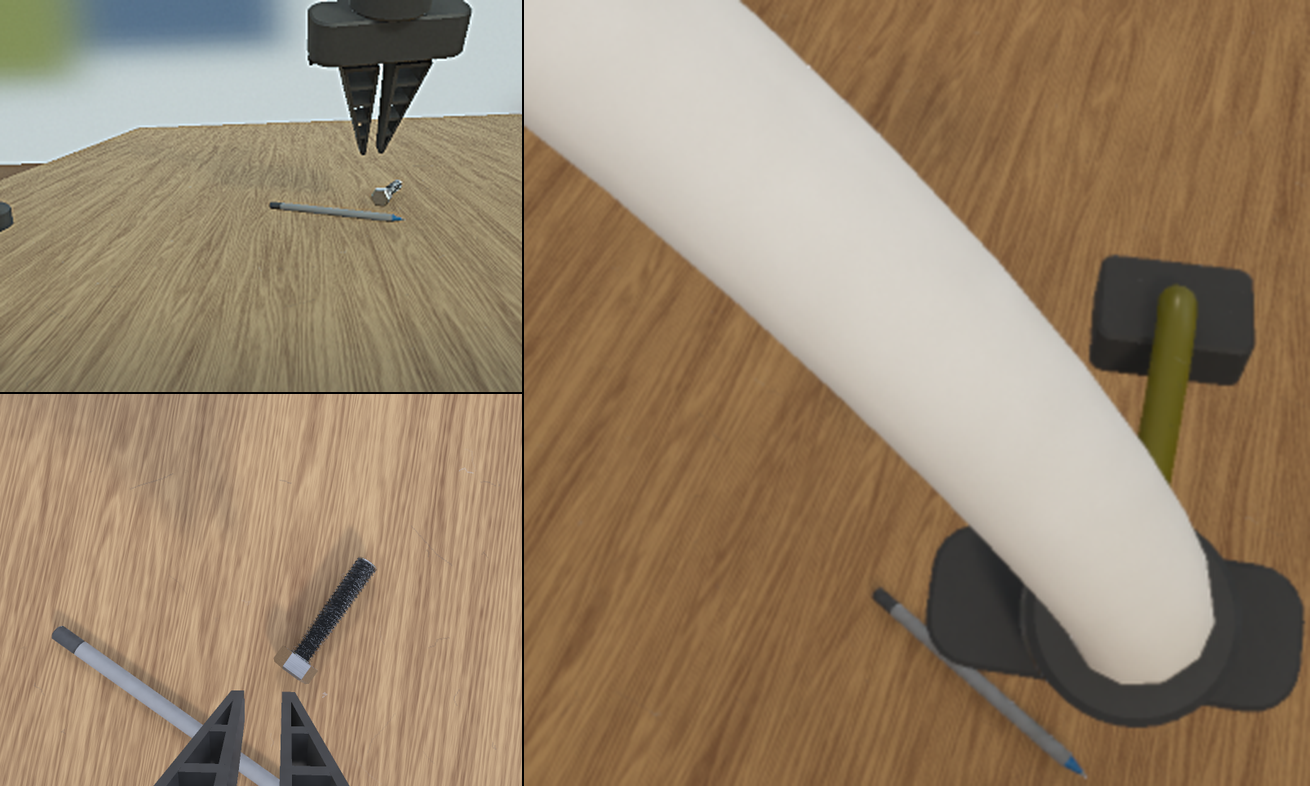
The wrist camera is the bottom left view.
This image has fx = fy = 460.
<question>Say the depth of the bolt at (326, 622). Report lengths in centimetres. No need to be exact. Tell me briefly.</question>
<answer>The range from the camera to the bolt at (326, 622) is 22 centimetres.</answer>
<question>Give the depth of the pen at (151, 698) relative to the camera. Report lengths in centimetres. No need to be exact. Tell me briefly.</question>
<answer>Looking through the camera, the pen at (151, 698) is about 23 centimetres away.</answer>
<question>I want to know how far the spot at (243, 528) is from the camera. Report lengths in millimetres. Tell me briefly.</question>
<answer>Along the camera's viewing axis, the spot at (243, 528) is 241 millimetres out.</answer>
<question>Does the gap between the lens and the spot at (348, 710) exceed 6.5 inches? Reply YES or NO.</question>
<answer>YES</answer>
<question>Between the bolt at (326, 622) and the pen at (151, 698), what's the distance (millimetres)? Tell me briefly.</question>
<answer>Measured point to point, the bolt at (326, 622) and the pen at (151, 698) are 93 millimetres apart.</answer>
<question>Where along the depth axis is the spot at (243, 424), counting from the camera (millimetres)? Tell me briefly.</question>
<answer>The z-distance from the camera to the spot at (243, 424) is 246 millimetres.</answer>
